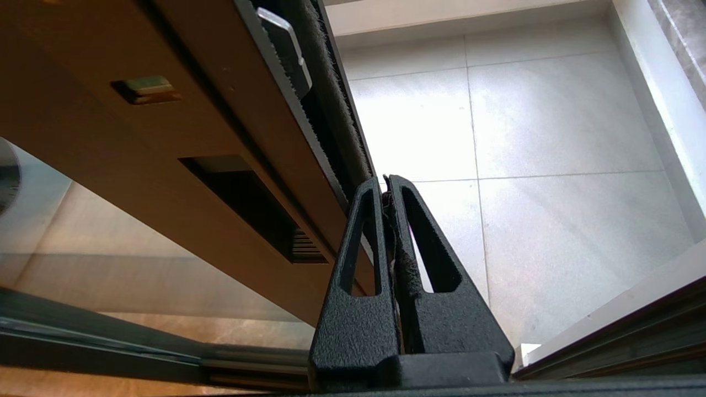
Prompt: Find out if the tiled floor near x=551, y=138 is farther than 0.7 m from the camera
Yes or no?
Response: Yes

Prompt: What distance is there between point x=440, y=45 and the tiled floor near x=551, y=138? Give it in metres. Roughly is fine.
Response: 0.8

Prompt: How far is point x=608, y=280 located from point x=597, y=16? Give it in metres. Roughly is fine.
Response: 1.2

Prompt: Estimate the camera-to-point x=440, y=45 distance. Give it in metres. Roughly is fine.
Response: 1.8

